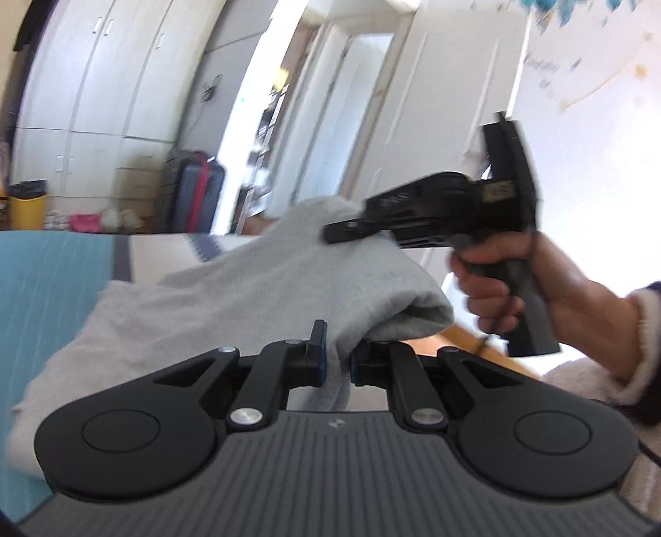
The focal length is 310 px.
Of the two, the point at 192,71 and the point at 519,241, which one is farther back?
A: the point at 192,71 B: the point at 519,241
A
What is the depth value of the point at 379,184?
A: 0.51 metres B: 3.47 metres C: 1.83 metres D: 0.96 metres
C
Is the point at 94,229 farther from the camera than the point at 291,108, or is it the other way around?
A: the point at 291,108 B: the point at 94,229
A
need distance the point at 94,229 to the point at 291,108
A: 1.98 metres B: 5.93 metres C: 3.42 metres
A
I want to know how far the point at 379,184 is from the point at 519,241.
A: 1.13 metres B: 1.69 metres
B
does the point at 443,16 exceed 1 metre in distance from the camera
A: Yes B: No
A
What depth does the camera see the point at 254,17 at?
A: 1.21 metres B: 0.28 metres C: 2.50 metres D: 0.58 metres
A
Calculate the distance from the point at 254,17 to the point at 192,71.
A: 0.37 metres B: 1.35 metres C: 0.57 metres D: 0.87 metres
C
